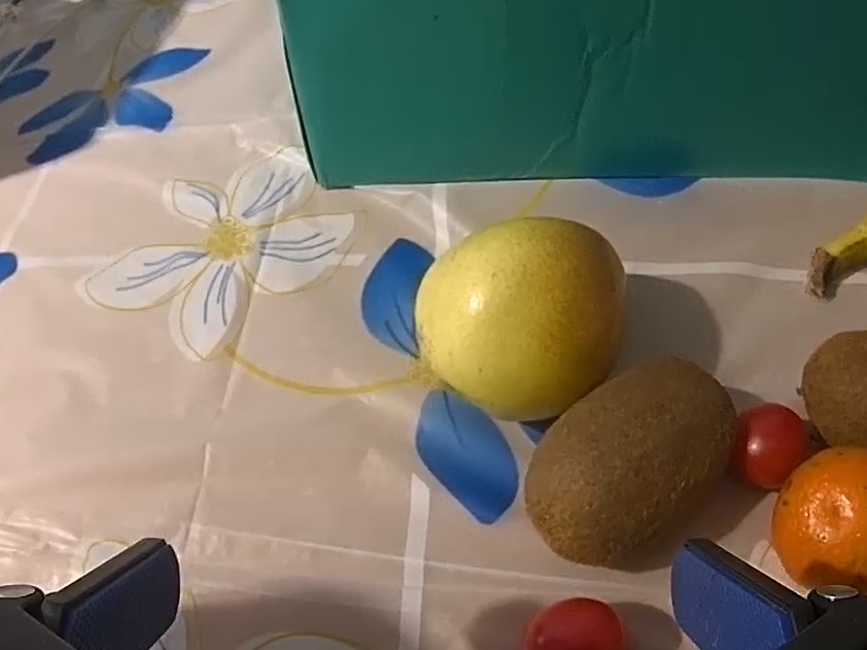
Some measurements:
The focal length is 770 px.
### As seen in the photo, which lies farther from the camera: the green box @ (x=627, y=61) or the yellow pear @ (x=521, y=318)?
green box

### Is the counter @ (x=61, y=421) nearer to the camera than the little red tomato @ (x=573, y=643), or the other way round?
little red tomato

### Quick one: is the yellow pear @ (x=521, y=318) under 4.5 inches wide? Yes or no?
yes

### How far from the camera would you say the orange @ (x=845, y=516) is? (in inches)
7.0

